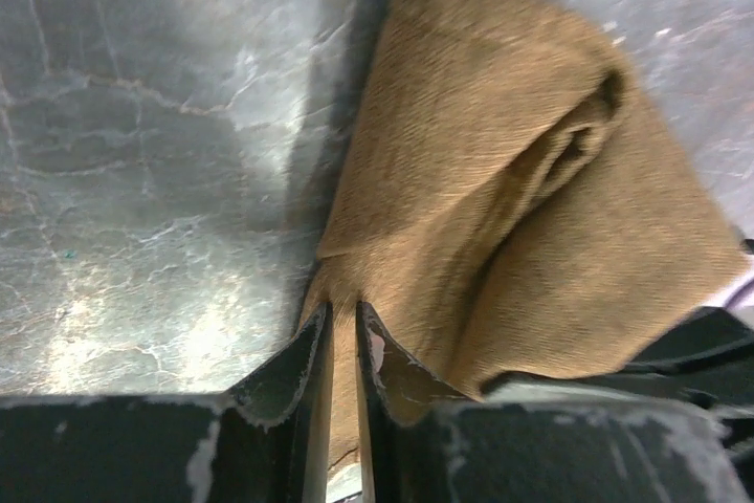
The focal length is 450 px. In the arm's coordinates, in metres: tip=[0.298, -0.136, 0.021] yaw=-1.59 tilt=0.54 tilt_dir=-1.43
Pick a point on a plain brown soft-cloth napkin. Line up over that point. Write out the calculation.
Plain brown soft-cloth napkin: pixel (531, 241)
Spot straight below the gripper: (320, 279)
Gap right in the image ≈ 0.058 m
Gap up in the image ≈ 0.019 m
Image right, in the arm's axes = (cos(yaw), sin(yaw)) = (cos(-1.59), sin(-1.59)) = (-0.019, -1.000)
Image up, in the arm's axes = (-sin(yaw), cos(yaw)) = (1.000, -0.019)
Move = gap right * image right + gap up * image up = 0.058 * (-0.019, -1.000) + 0.019 * (1.000, -0.019) = (0.018, -0.058) m
New position = tip + move = (0.298, -0.136) + (0.018, -0.058) = (0.316, -0.194) m
Length of the move = sqrt(0.018^2 + (-0.058)^2) = 0.061 m
Already lined up (within 0.02 m)? 0.061 >= 0.02, so no
